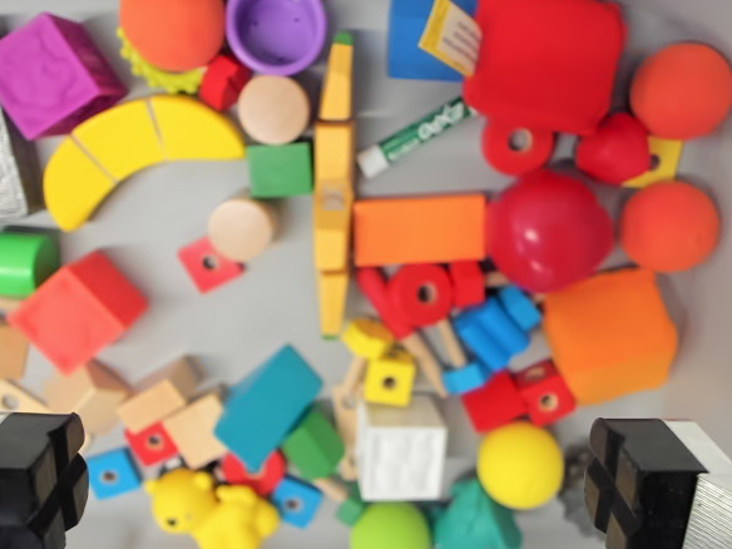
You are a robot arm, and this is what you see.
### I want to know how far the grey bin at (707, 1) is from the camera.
Approx. 0.407 m.

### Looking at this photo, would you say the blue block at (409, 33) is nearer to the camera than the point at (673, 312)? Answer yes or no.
Yes.

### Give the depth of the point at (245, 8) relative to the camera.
Approx. 0.385 m.

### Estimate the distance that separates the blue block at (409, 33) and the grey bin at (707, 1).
Approx. 0.195 m.

